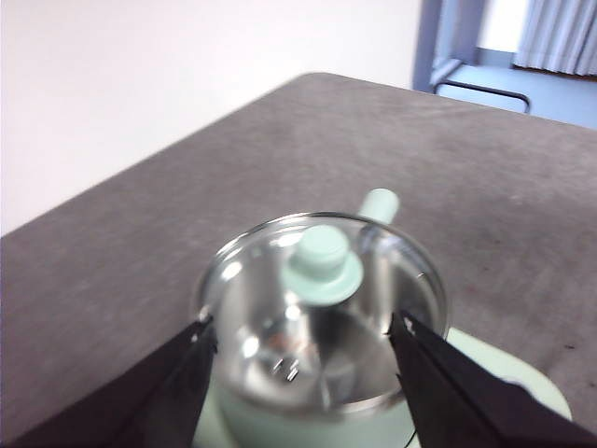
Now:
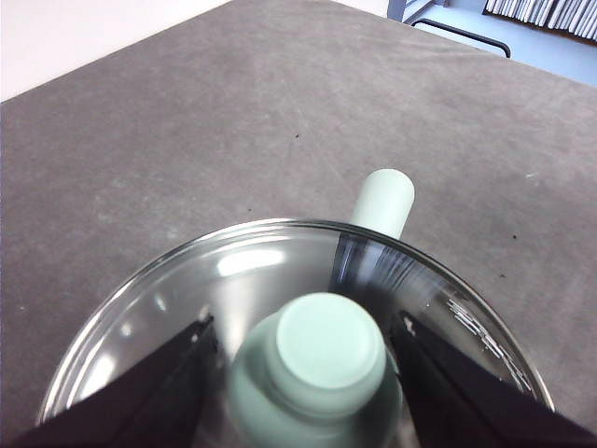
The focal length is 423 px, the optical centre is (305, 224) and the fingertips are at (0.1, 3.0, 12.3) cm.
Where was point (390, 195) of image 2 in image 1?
[380, 205]
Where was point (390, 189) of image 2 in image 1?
[380, 202]
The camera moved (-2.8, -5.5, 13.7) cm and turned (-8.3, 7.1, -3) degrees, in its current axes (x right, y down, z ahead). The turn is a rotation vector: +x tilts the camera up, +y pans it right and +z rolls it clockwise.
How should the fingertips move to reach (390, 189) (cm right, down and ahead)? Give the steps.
Same point in image 1: (380, 202)
Lens distortion: small
Without the rotation = (380, 202) rotated by (8.3, -7.1, 3) degrees = (330, 143)
Disparity in x = 330 − 390 = -60 px
Pixels from centre = 330 − 305 = 25 px
Depth = (focal length × move right − pixels from centre × move ahead) ÷ disparity = (423 × (-2.8) − 25 × 13.7) ÷ (-60) = (-1184.4 − 342.5) ÷ (-60) = -1526.9 ÷ (-60) = 25.4 cm
Right of the camera = (x − centre x) × depth ÷ focal length = (390 − 305) × 25.4 ÷ 423 = 5.1 cm
Down from the camera = (y − centre y) × depth ÷ focal length = (189 − 224) × 25.4 ÷ 423 = -2.1 cm
From the fingertips = (right, down, depth) − fingertips = (5.1, -2.1, 25.4) − (0.1, 3.0, 12.3) = (5.0, -5.1, 13.1) cm
If I closed now, would that point be between the fingertips? no
